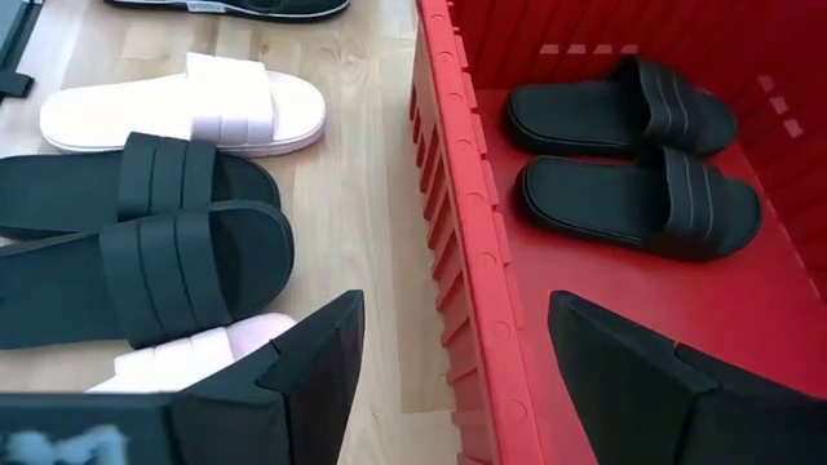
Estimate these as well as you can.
If one sentence says the black thong flip-flop at pixel (633,110) is not left of centre and another says the black thong flip-flop at pixel (633,110) is not right of centre, which sentence is correct, the first or the second?
Answer:
the first
In a frame centered on the black thong flip-flop at pixel (633,110) with image x pointing right, is the x coordinate of the black slide at pixel (147,282) negative or positive?
Answer:
negative
If someone looks at a mirrored copy of this photo, which side, left or right, should they search for the black slide at pixel (147,282)?
Answer:
right
Which would a tape measure from the camera show a bigger reading for, the black thong flip-flop at pixel (633,110) or the black slide at pixel (147,282)?
Answer:
the black thong flip-flop
